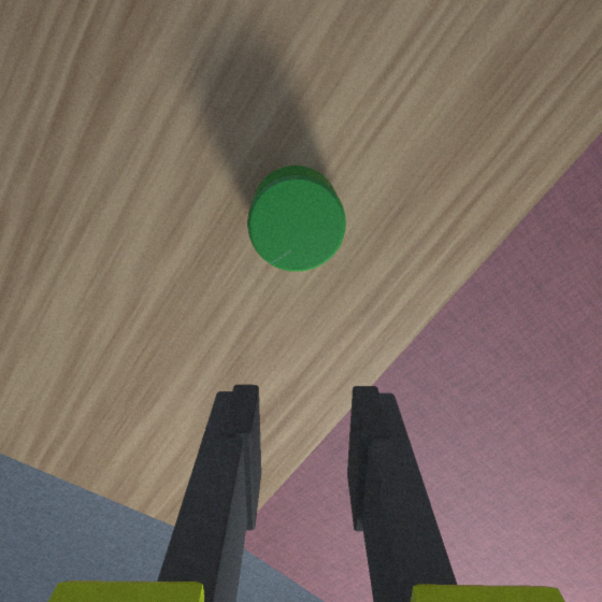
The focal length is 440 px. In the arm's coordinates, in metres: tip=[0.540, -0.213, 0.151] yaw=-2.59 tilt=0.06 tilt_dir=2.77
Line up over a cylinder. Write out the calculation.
Cylinder: at (296, 219)
Where the gripper would land: (296, 278)
Error right in the image ≈ -0.001 m
Error up in the image ≈ 0.032 m
Image right, in the arm's axes = (cos(yaw), sin(yaw)) = (cos(-2.59), sin(-2.59)) = (-0.852, -0.524)
Image up, in the arm's axes = (-sin(yaw), cos(yaw)) = (0.524, -0.852)
Move = error right × image right + error up × image up = -0.001 × (-0.852, -0.524) + 0.032 × (0.524, -0.852) = (0.018, -0.027) m
New position = tip + move = (0.540, -0.213) + (0.018, -0.027) = (0.558, -0.240) m
Distance to move = √(0.018² + (-0.027)²) = 0.032 m
Already lined up (within 0.02 m)? 0.032 ≥ 0.02, so no
